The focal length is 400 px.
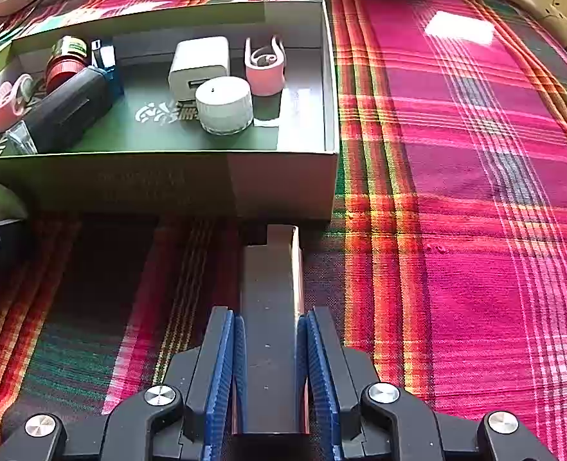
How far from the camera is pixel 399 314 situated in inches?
5.16

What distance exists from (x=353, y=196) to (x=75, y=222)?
0.401 feet

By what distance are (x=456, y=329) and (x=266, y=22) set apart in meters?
0.206

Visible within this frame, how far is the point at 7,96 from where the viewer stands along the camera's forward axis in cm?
20.5

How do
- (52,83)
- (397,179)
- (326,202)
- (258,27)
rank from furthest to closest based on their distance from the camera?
(258,27), (52,83), (397,179), (326,202)

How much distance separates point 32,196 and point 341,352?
5.77 inches

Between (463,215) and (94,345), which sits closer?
(94,345)

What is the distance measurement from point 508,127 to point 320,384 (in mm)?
183

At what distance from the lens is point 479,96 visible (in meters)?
0.212

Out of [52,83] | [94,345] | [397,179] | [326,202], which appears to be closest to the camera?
[94,345]

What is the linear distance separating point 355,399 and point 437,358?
0.056 m

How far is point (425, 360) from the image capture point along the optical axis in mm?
120

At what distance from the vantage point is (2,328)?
0.127 metres

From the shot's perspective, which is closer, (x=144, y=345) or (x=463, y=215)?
(x=144, y=345)

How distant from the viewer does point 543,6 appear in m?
0.325

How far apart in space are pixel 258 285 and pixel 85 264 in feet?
0.244

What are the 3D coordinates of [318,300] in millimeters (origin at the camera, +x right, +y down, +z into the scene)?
(12, 24, 135)

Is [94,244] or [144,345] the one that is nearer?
[144,345]

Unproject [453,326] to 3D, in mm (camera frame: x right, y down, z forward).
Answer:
(59, 34, 126)

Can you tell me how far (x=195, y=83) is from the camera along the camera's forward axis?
201 millimetres

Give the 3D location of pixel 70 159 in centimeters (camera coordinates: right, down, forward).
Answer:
(-8.1, -2.7, 13.4)

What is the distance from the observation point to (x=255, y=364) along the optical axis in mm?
111

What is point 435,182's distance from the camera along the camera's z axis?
0.167 metres
